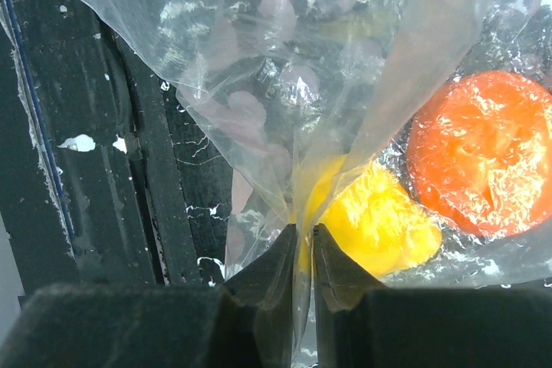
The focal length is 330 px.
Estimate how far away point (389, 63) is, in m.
0.20
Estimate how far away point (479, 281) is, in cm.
21.3
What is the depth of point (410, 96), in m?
0.20
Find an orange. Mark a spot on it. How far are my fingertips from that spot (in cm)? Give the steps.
Where the fingertips would meet: pixel (304, 230), depth: about 14.9 cm
Orange: pixel (494, 146), depth: about 15.4 cm
Ahead = object depth - fingertip depth = 15.4 - 14.9 = 0.5 cm
Right of the fingertips: about 8.8 cm
Down from the fingertips: about -3.8 cm
Straight-line distance = sqrt(ahead^2 + right^2 + down^2) = sqrt(0.5^2 + 8.8^2 + (-3.8)^2) = 9.6 cm
